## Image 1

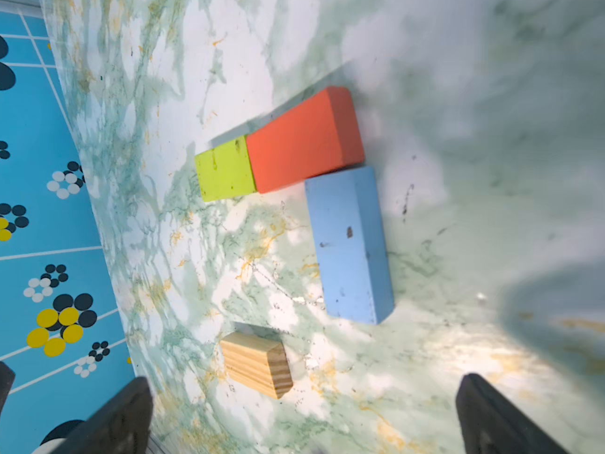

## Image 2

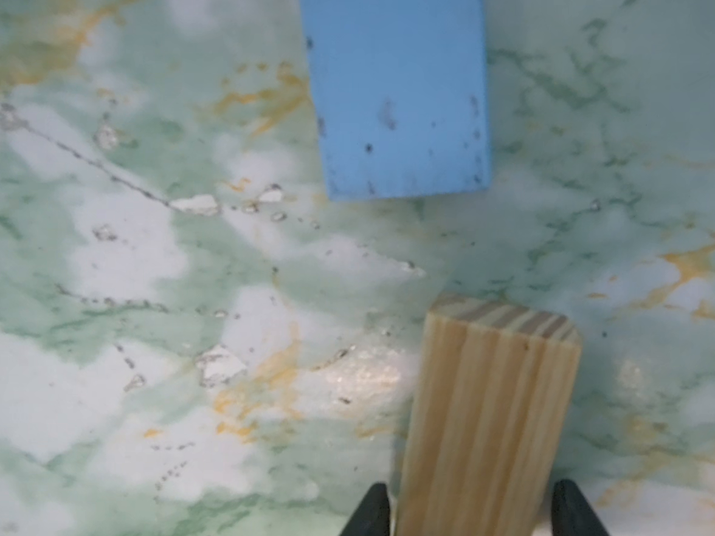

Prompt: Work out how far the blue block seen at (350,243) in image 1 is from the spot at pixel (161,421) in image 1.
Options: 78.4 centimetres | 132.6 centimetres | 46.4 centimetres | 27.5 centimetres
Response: 46.4 centimetres

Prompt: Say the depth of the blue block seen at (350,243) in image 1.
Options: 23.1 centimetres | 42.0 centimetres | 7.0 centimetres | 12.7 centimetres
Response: 12.7 centimetres

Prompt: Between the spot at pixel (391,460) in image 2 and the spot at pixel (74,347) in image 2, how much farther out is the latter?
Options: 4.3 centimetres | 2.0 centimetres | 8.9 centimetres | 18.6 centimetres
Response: 2.0 centimetres

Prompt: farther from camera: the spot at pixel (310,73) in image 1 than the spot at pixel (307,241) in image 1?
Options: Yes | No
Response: No

